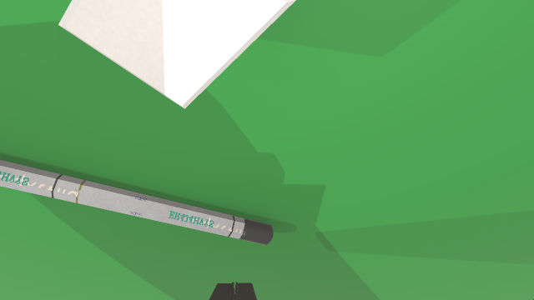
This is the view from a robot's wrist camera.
To be level with point x=90, y=208, the gripper must still advance 22 millimeters.
To be level with the pencil @ x=131, y=202, the gripper must still advance 11 millimeters.
To be level with point x=89, y=179, the gripper must still advance 15 millimeters.
To be level with point x=26, y=197, the gripper must still advance 20 millimeters.
The horizontal and vertical correction to target point x=26, y=197 is 80 millimeters to the left and 32 millimeters up.
With the gripper as reference, the pencil @ x=131, y=202 sits to the left.
Laterally, point x=90, y=208 lies away from the gripper tips by 58 millimeters to the left.
In the photo, point x=89, y=179 is found to the left of the gripper.
